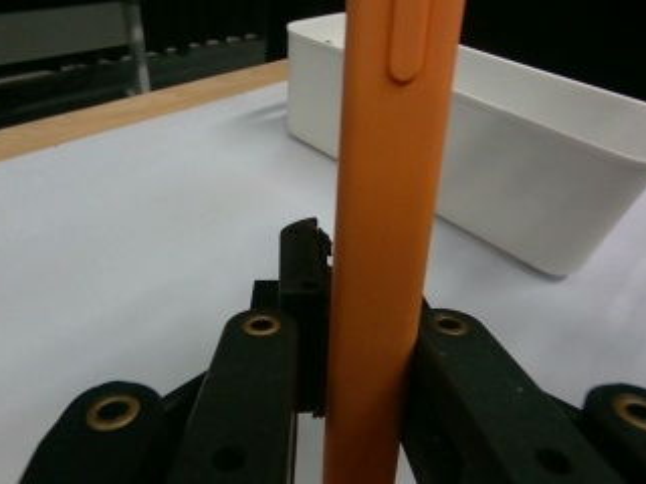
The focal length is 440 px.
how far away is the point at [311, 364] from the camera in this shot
8.7 centimetres.

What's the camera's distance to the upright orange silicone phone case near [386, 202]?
6.2 centimetres.

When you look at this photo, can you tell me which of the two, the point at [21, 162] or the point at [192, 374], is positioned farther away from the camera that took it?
The point at [21, 162].

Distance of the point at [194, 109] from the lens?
43.2 centimetres.

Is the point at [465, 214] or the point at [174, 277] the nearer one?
The point at [174, 277].

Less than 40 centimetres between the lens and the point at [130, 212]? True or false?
True.

